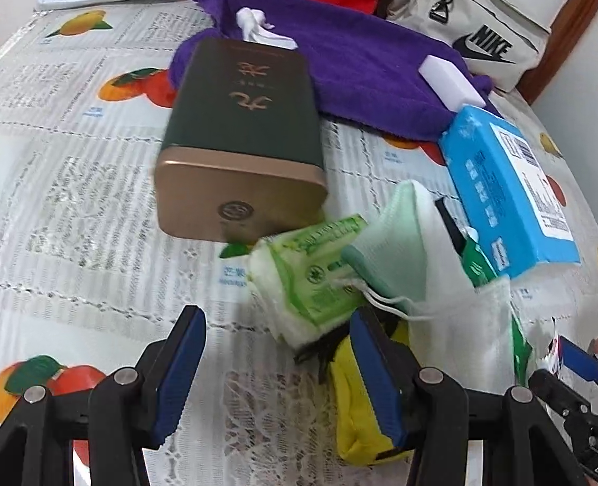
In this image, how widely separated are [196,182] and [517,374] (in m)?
0.253

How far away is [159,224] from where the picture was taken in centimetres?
16.2

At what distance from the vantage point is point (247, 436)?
0.134m

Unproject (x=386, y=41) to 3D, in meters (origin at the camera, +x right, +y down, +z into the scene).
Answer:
(0.125, -0.272, 0.370)

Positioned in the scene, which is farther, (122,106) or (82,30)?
(82,30)

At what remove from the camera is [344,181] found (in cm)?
23.2

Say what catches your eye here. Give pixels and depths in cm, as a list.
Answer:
- pale green face mask (394, 244): 14.7 cm
- Nike pouch (474, 22): 36.9 cm
- green tissue packet (315, 276): 15.9 cm
- purple towel (363, 70): 31.6 cm
- yellow pouch (357, 413): 12.8 cm
- white sponge (452, 81): 31.3 cm

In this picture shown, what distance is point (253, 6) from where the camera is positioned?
306 mm

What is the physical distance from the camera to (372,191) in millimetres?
236

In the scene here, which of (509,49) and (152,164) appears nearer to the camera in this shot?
(152,164)

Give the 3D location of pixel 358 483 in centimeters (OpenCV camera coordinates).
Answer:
(3.3, 12.6, 13.3)

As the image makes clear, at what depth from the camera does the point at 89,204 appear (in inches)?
6.43

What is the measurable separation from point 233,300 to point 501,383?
156 mm

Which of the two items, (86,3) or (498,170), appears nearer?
(498,170)

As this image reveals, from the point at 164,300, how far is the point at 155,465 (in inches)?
3.31

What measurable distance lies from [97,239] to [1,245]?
0.067 m

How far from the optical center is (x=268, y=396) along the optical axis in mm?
147

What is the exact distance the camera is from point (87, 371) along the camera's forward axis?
123 mm
